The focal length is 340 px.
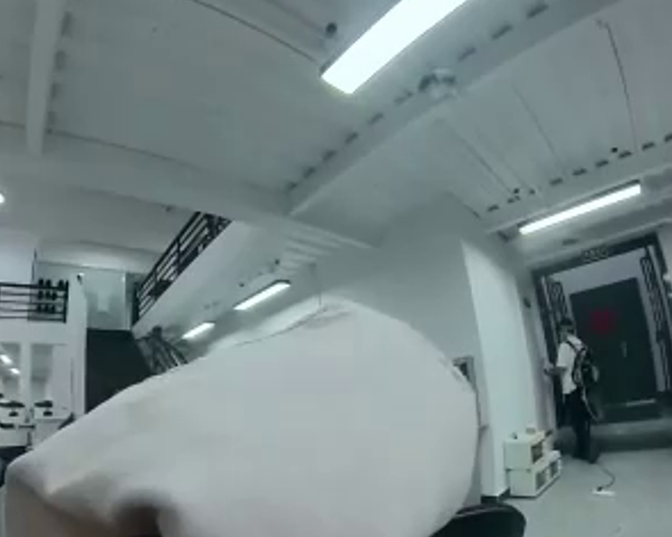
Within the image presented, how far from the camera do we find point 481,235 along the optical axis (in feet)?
12.719

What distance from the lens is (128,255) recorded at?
7082 mm

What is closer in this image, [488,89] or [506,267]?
[488,89]

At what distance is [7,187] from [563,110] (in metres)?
7.607

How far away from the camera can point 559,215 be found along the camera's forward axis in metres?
3.237

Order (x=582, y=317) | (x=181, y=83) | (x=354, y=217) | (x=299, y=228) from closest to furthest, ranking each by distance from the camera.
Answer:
(x=181, y=83), (x=299, y=228), (x=354, y=217), (x=582, y=317)

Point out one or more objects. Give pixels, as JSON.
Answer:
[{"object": "garment", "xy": [269, 460]}]

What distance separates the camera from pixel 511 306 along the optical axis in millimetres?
3899

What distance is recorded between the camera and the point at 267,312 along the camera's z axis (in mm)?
5251

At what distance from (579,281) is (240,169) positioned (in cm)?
509.4

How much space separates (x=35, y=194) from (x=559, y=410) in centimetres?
922.4

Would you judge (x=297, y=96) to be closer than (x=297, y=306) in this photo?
Yes

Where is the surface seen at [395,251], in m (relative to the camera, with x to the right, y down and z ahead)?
(0.643, -0.193, 3.835)

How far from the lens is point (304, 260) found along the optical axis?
465.1 centimetres

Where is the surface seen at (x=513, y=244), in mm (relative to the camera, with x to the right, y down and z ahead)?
(2399, -388, 4607)

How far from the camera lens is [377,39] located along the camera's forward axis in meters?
1.481

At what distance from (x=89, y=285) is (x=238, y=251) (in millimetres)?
5394

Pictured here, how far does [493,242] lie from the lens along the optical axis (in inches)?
162.10
